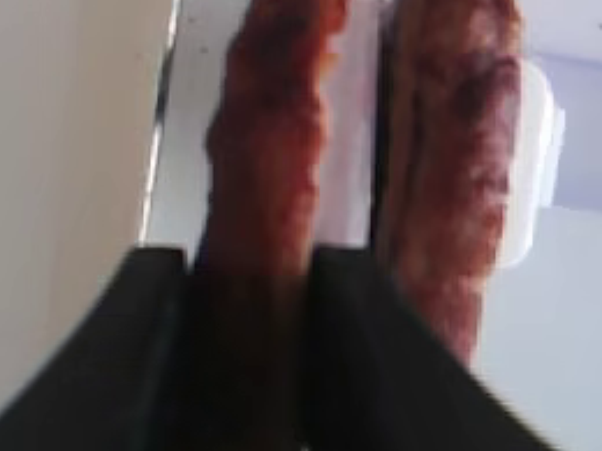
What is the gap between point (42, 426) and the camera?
0.275 feet

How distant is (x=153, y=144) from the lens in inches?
10.15

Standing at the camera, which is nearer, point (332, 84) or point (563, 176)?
point (332, 84)

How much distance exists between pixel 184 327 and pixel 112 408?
0.024 meters

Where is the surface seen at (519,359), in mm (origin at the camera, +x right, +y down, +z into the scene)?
(51, 31, 273)

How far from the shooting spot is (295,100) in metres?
0.114

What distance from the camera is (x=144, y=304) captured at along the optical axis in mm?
103

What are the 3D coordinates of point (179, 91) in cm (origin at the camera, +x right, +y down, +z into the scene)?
(-2.8, -3.1, 25.5)

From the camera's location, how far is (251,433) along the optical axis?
115 mm

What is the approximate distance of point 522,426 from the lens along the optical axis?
0.087m

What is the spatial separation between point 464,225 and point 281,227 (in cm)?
5.9

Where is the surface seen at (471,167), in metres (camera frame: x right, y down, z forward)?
(0.024, -0.008, 0.163)

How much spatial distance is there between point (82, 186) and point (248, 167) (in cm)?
15.4

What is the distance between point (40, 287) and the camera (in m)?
0.266

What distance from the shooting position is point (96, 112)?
0.256 m

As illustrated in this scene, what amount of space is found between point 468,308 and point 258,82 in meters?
0.071

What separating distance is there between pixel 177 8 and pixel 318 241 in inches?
5.60

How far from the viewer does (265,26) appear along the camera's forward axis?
118mm

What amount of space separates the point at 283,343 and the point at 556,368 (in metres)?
0.173
